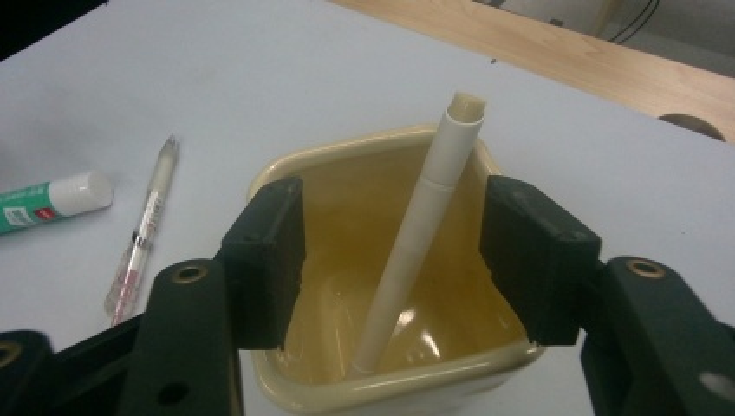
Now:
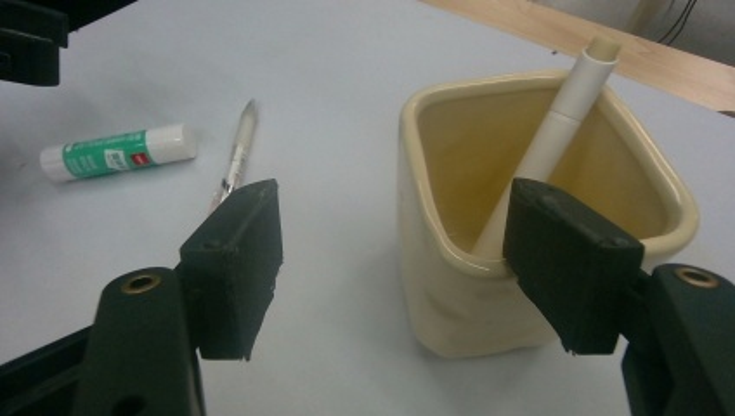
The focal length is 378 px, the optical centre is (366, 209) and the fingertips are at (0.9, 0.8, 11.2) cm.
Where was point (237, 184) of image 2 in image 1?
[151, 235]
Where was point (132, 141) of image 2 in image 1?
[34, 195]
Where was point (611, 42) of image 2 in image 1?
[471, 101]
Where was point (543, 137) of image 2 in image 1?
[416, 206]
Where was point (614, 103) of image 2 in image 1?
[485, 161]
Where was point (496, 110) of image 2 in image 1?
[372, 170]
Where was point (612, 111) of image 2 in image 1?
[483, 171]
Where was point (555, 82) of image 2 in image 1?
[428, 139]
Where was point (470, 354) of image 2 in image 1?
out of view
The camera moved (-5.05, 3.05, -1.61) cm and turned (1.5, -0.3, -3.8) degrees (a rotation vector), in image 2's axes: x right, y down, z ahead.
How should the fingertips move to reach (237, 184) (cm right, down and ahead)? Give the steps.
In image 1: (151, 235)
Lens distortion: small
With the camera's turn undone = (151, 235) rotated by (-1.5, 0.3, 3.8) degrees = (152, 231)
Parallax in x = 152 - 237 = -85 px
Pixels from centre = 152 - 366 = -214 px
Depth = (focal length · move right - pixels from centre · move ahead) / parallax = (378 · (-5.05) - (-214) · (-1.61)) / (-85) = (-1908.9 - 344.54) / (-85) = -2253.44 / (-85) = 26.5 cm
Right of the camera = (x - centre x) · depth / focal length = (237 - 366) · 26.5 / 378 = -9.0 cm
Down from the camera = (y - centre y) · depth / focal length = (184 - 209) · 26.5 / 378 = -1.8 cm
Offset = (right, down, depth) - fingertips = (-9.0, -1.8, 26.5) - (0.9, 0.8, 11.2) = (-9.9, -2.6, 15.3) cm
Is that point where the fingertips would close? no
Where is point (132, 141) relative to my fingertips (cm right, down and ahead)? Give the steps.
In image 1: (34, 195)
Lens distortion: small
With the camera's turn undone = (34, 195) rotated by (-1.5, 0.3, 3.8) degrees = (39, 183)
Parallax in x = 39 - 132 = -93 px
Pixels from centre = 39 - 366 = -327 px
Depth = (focal length · move right - pixels from centre · move ahead) / parallax = (378 · (-5.05) - (-327) · (-1.61)) / (-93) = (-1908.9 - 526.47) / (-93) = -2435.37 / (-93) = 26.2 cm
Right of the camera ≈ -16.4 cm
Down from the camera ≈ -4.8 cm
Offset = (right, down, depth) - fingertips = (-16.4, -4.8, 26.2) - (0.9, 0.8, 11.2) = (-17.3, -5.6, 15.0) cm
Is that point where the fingertips would close? no
